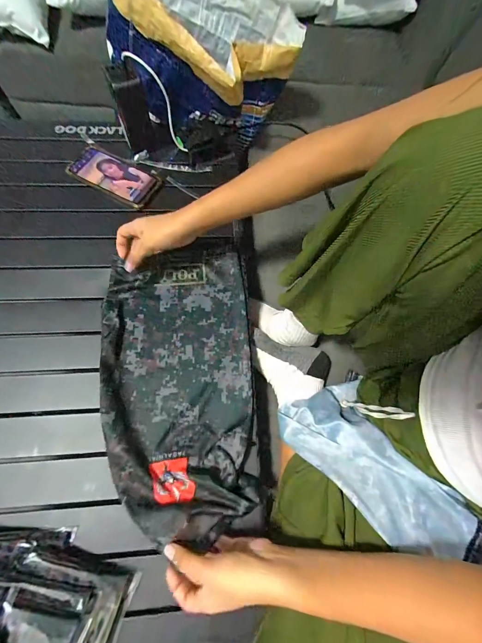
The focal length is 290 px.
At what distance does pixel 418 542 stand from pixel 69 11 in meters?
1.249

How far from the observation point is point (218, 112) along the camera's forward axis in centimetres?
60.6

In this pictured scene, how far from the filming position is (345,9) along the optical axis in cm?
82.1

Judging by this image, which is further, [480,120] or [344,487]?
[344,487]

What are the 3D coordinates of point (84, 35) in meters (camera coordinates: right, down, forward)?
(-0.405, -0.739, 0.751)

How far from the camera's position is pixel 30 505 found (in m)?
0.373

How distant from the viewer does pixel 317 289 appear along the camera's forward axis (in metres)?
0.342

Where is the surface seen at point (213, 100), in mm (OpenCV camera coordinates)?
(-56, -440, 579)

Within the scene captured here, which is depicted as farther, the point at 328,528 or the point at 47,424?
the point at 47,424

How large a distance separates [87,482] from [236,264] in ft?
1.278

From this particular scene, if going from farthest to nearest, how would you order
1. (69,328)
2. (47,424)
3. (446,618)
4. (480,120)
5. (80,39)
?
(80,39), (69,328), (47,424), (446,618), (480,120)

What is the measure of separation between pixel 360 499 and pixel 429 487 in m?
0.085

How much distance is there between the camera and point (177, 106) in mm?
601

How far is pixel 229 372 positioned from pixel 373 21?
1.144 metres

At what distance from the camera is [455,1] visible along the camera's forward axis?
0.842 metres

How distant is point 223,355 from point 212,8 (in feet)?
2.230

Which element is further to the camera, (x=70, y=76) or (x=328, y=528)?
(x=70, y=76)

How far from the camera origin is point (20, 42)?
0.730 metres

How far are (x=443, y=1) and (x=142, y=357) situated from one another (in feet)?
4.201

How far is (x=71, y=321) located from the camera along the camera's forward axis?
0.460 m

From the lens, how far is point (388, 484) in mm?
373

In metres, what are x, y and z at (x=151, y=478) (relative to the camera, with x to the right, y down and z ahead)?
(-0.118, 0.207, 0.384)

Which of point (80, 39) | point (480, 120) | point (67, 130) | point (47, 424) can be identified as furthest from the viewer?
point (80, 39)
